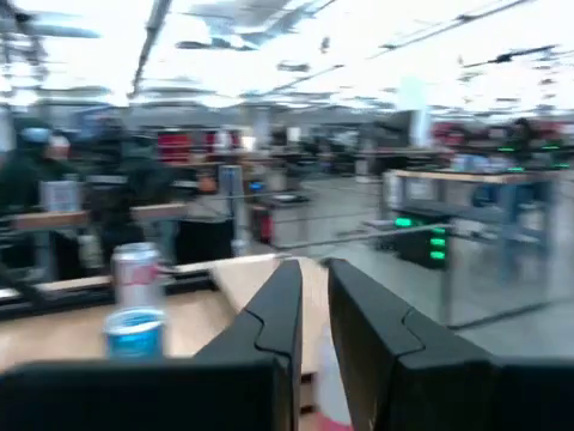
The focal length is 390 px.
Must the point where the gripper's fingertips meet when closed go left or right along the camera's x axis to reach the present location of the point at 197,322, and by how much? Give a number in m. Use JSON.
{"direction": "left", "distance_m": 0.148}

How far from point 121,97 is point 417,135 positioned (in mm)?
3146

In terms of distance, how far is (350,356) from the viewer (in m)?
0.09

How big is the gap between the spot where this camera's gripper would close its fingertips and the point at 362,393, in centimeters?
3.7

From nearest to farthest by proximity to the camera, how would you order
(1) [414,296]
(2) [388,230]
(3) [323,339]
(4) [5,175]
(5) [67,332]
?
(3) [323,339], (5) [67,332], (4) [5,175], (1) [414,296], (2) [388,230]

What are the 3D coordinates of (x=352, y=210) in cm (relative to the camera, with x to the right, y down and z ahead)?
(78.1, -6.7, 476.0)

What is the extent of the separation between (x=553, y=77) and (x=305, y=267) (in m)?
4.49

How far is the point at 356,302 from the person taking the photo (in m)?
0.08

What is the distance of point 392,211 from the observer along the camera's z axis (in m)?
4.13

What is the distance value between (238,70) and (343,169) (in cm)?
172.8

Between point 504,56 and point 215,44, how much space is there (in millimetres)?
3031

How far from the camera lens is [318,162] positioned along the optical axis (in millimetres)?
4840

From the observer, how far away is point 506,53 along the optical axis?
3980 mm

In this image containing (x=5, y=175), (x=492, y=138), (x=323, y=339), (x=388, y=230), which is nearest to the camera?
(x=323, y=339)

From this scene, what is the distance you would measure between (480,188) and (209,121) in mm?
2916

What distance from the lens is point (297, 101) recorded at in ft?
15.35

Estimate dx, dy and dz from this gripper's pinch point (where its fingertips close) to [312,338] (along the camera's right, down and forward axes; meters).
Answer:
(0.024, 0.128, 0.358)

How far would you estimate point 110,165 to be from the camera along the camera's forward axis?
577mm

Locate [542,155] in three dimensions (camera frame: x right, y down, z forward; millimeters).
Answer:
(2112, -501, 3293)

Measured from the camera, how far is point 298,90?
4636 millimetres

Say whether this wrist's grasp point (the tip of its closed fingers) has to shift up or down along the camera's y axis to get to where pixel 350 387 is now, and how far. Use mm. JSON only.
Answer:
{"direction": "down", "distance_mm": 19}

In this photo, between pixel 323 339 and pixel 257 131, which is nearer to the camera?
pixel 323 339

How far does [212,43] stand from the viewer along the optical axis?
4326 mm

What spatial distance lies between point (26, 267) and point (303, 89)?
11.709 feet

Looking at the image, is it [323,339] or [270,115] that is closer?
[323,339]

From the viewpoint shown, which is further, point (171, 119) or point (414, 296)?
point (171, 119)

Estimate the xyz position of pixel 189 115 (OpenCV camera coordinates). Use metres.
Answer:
(-1.120, -1.145, 4.427)
